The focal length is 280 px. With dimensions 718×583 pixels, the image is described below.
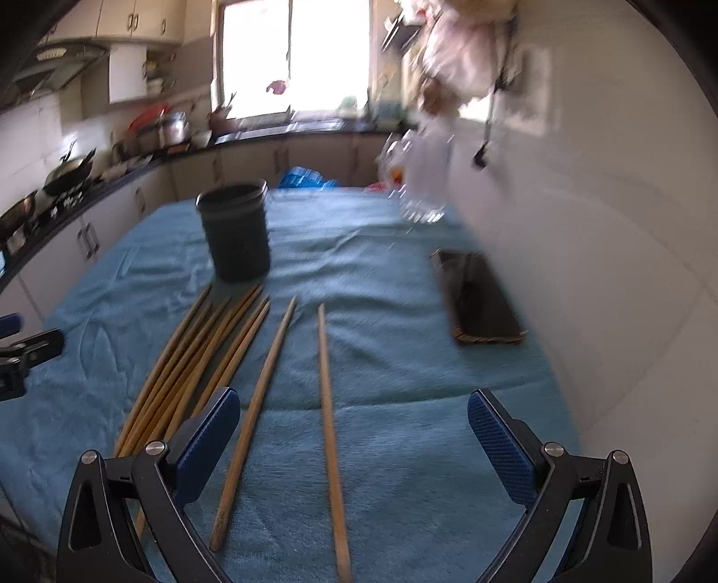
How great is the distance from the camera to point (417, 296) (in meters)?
0.295

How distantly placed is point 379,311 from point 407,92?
1572 mm

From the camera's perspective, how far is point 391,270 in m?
0.330

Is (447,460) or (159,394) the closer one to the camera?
(447,460)

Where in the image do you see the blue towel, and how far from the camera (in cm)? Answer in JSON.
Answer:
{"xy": [404, 449], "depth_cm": 16.9}

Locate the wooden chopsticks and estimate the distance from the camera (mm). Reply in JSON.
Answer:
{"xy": [203, 365], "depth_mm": 207}

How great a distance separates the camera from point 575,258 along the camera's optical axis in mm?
309

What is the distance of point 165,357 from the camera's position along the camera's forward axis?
0.215 m

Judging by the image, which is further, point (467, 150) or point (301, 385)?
point (467, 150)

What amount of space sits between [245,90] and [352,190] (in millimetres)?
1805

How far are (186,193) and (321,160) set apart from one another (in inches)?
33.65

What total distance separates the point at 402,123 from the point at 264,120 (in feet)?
3.231

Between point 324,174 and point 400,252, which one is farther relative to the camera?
point 324,174

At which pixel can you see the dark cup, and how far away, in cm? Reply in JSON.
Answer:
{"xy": [235, 231], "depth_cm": 26.5}

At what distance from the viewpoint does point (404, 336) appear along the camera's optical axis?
25.1cm

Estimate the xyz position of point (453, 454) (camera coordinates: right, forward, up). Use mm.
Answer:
(68, 163, -100)

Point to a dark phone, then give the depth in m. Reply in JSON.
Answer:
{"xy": [480, 298], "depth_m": 0.279}

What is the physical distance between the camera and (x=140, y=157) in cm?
111.8

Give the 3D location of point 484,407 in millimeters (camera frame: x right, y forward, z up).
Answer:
(50, 92, -37)

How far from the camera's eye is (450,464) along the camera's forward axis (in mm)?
158

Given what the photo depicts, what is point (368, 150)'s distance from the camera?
125.1cm
